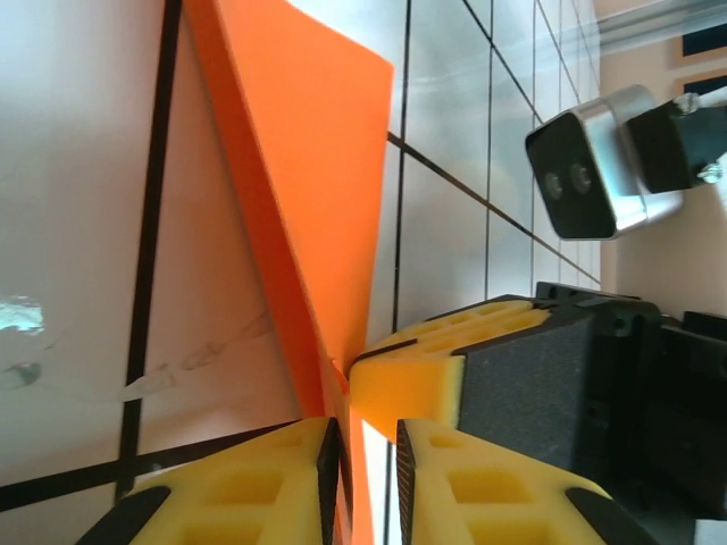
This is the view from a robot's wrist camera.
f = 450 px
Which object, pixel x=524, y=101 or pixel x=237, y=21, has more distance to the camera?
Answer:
pixel x=524, y=101
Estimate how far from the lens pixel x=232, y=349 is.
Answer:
10.8cm
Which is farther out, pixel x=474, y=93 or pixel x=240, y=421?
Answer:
pixel x=474, y=93
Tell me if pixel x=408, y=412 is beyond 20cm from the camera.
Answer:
no
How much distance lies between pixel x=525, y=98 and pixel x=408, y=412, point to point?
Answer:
28.9cm
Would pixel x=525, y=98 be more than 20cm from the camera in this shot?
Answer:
yes
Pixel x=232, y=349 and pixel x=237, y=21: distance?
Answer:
8.0cm
